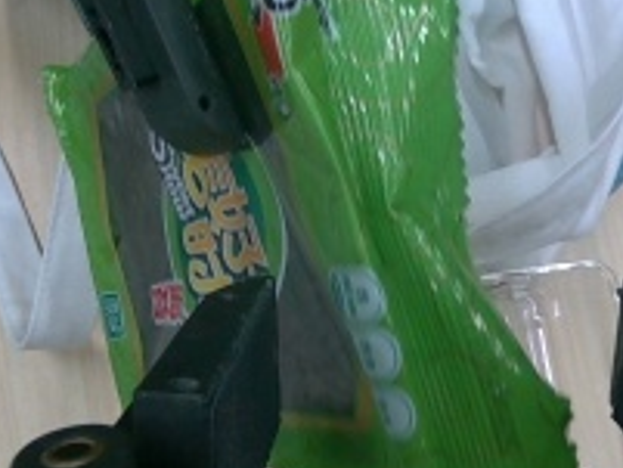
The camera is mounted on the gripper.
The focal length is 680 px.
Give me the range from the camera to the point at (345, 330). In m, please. 0.109 meters
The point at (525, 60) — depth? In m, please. 0.317 meters
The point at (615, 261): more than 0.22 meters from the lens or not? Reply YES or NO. YES
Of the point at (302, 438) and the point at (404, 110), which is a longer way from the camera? the point at (302, 438)
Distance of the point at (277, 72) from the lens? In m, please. 0.107 meters
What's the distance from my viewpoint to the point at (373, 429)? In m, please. 0.111 meters
